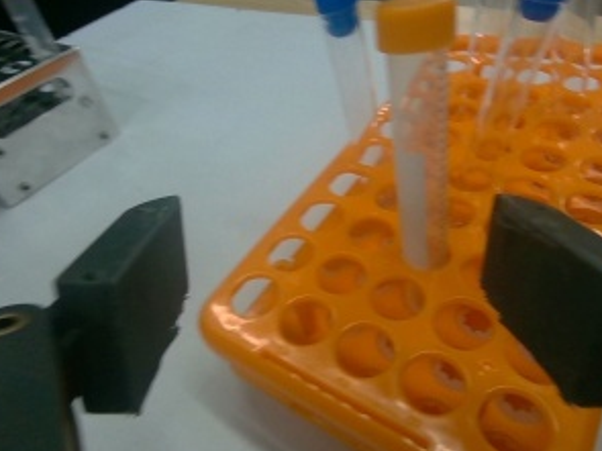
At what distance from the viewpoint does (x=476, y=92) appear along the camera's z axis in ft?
0.763

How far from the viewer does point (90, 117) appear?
340 mm

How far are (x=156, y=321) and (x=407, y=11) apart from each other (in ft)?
0.300

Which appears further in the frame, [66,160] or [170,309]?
[66,160]

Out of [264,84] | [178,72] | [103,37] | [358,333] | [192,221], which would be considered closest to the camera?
[358,333]

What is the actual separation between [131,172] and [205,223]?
0.092 m

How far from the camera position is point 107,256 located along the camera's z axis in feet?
0.247

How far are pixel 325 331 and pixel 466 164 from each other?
9.7cm

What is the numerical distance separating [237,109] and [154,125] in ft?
0.233

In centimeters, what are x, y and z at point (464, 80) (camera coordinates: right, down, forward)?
(8.8, -7.8, 23.8)

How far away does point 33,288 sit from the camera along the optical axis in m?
0.255

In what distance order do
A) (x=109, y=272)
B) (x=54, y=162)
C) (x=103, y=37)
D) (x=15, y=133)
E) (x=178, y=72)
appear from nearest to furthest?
1. (x=109, y=272)
2. (x=15, y=133)
3. (x=54, y=162)
4. (x=178, y=72)
5. (x=103, y=37)

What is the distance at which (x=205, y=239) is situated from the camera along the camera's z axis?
25.8 centimetres

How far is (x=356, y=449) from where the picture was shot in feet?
0.499

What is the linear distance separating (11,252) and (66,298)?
0.853 ft

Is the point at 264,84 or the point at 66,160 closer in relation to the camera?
the point at 66,160

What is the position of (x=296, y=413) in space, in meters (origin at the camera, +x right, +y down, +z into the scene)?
(-0.002, 0.070, 0.164)

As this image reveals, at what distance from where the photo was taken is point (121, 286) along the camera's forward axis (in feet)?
0.229

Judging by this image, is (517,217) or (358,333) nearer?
(517,217)

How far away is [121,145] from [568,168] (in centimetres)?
30.8

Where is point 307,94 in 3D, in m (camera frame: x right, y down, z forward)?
(0.005, -0.105, 0.356)

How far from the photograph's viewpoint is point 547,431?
0.114m

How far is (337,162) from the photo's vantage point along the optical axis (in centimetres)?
20.7
